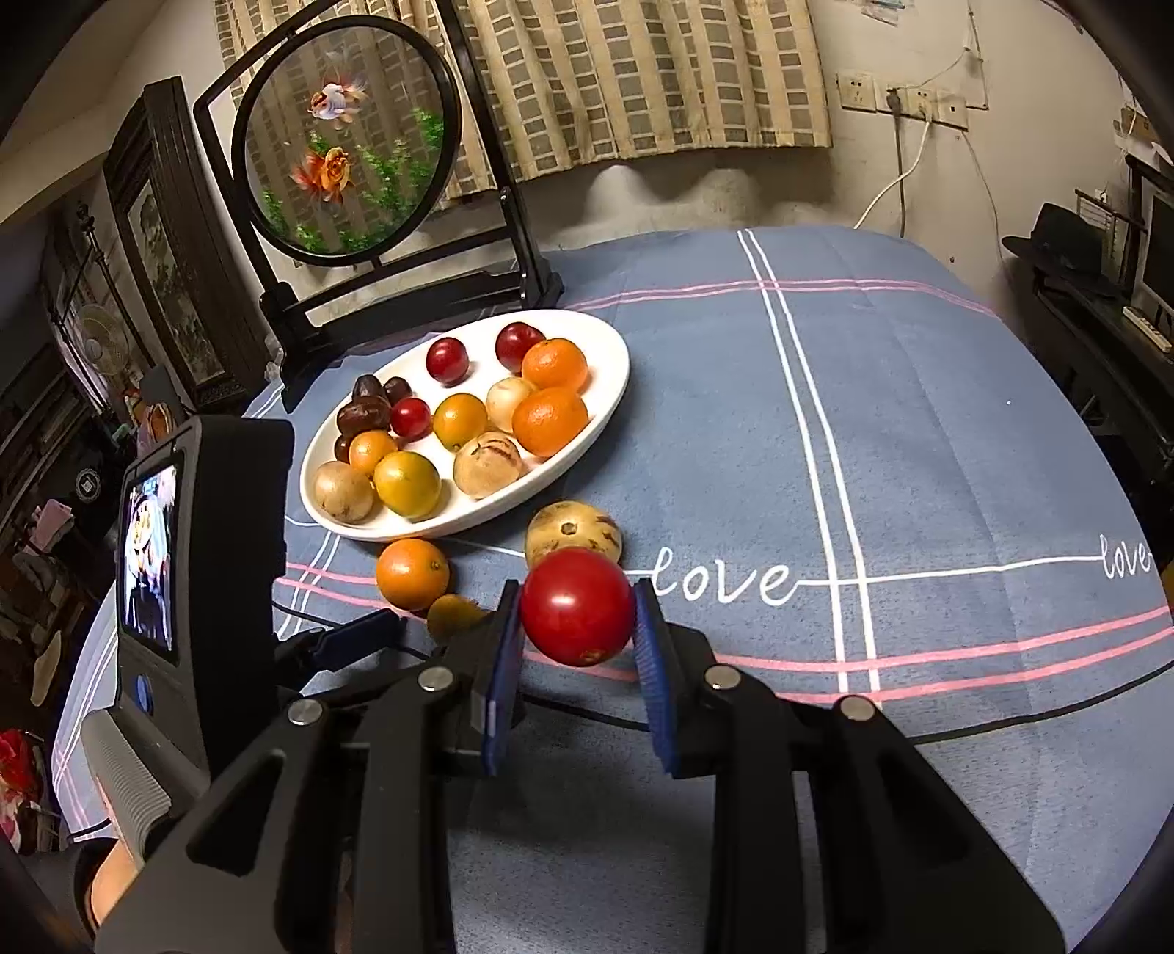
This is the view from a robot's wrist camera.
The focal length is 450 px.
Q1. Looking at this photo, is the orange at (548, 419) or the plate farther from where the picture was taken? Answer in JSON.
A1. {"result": "plate"}

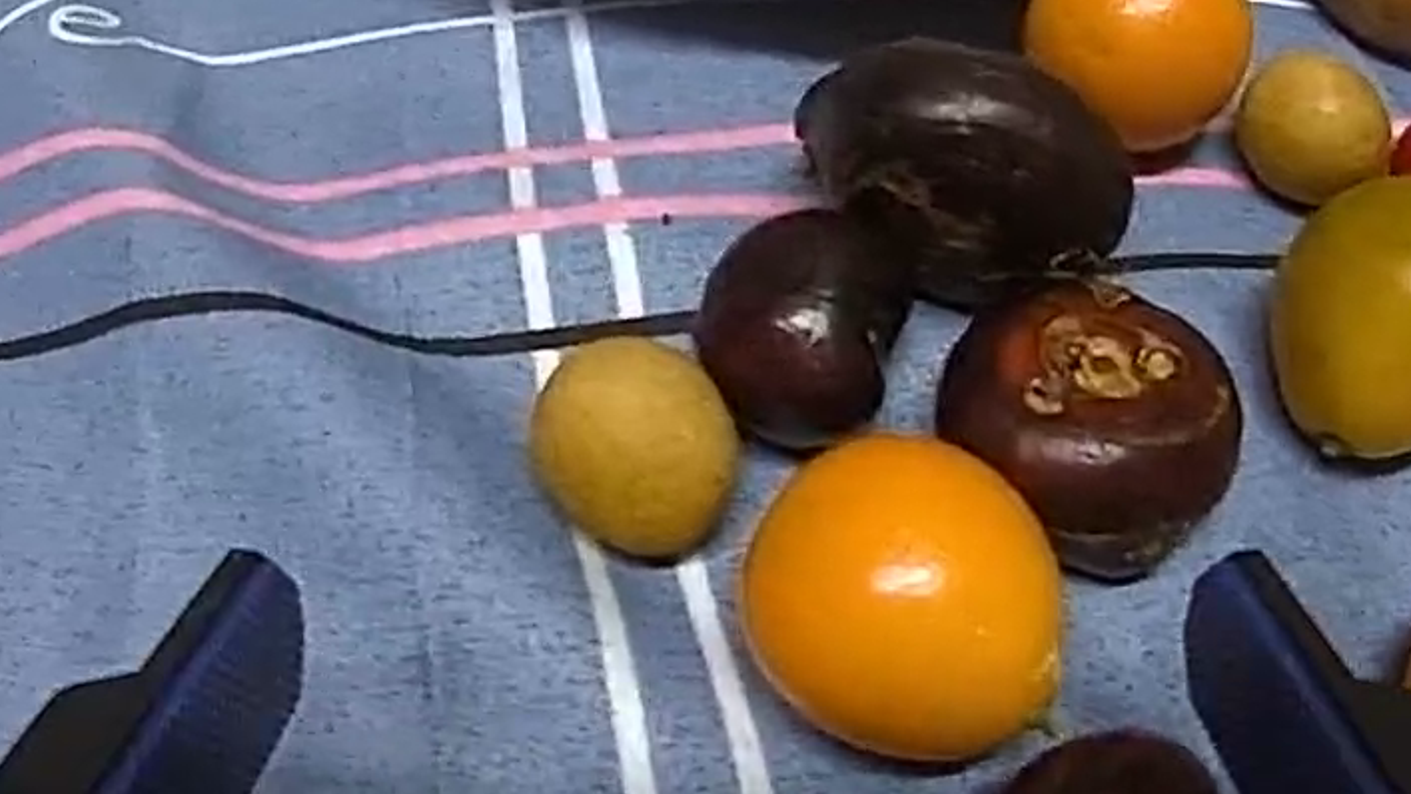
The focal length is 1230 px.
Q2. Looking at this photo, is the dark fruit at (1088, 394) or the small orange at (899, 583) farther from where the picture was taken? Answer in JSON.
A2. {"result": "dark fruit"}

